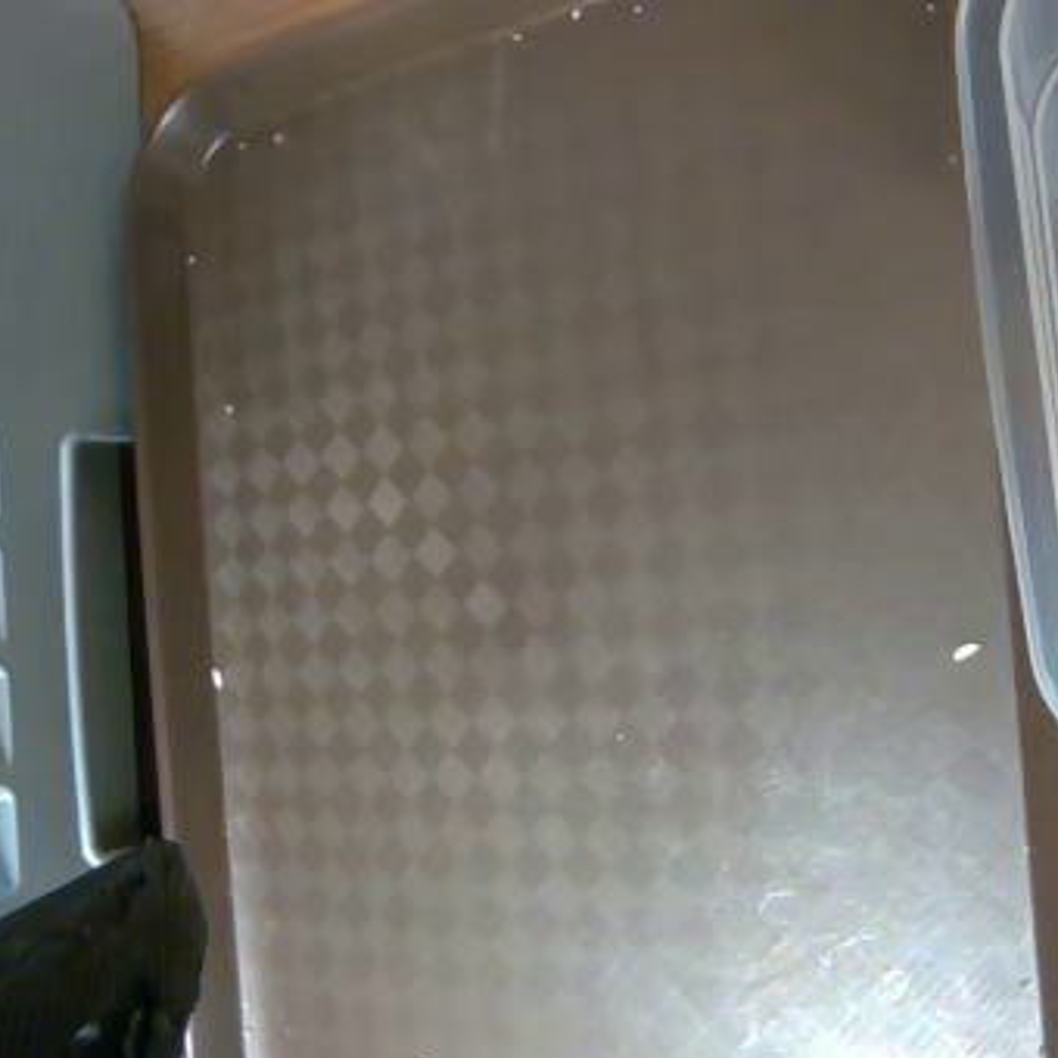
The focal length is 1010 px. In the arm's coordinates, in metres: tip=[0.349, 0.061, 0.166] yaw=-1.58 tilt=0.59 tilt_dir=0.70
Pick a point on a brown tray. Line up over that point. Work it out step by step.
Brown tray: at (574, 543)
Spot straight below the gripper: (959, 701)
Error right in the image ~ -0.110 m
Error up in the image ~ 0.040 m
Image right, in the arm's axes = (cos(yaw), sin(yaw)) = (cos(-1.58), sin(-1.58)) = (-0.009, -1.000)
Image up, in the arm's axes = (-sin(yaw), cos(yaw)) = (1.000, -0.009)
Move = error right * image right + error up * image up = -0.110 * (-0.009, -1.000) + 0.040 * (1.000, -0.009) = (0.041, 0.110) m
Goal = tip + move = (0.349, 0.061) + (0.041, 0.110) = (0.390, 0.171) m
Distance to move = sqrt(0.041**2 + 0.110**2) = 0.117 m
Lined up to begin with (within 0.02 m)? 0.117 >= 0.02, so no
